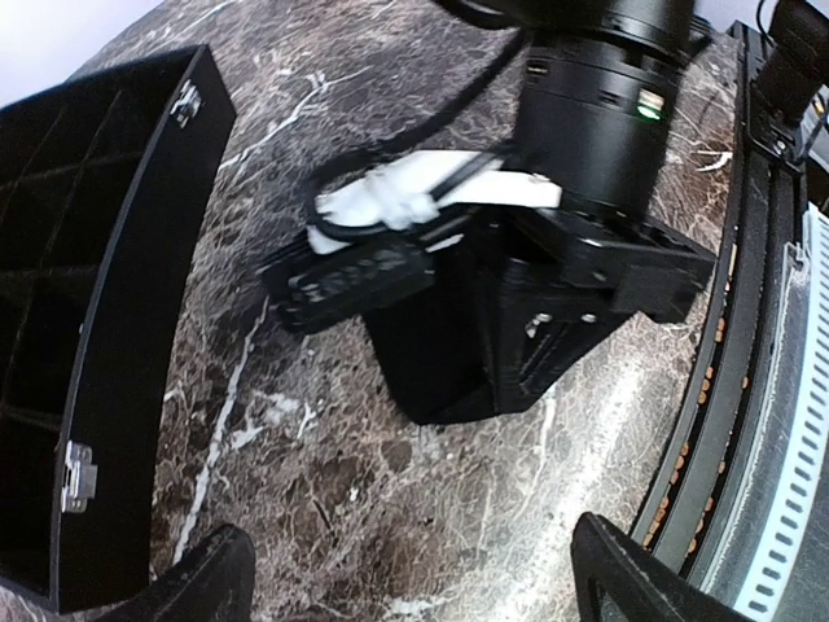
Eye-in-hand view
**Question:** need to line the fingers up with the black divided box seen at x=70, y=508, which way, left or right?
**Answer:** left

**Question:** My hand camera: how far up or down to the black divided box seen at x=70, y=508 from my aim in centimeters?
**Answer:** down by 4.6 cm

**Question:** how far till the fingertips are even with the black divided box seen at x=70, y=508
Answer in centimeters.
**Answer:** 3.1 cm

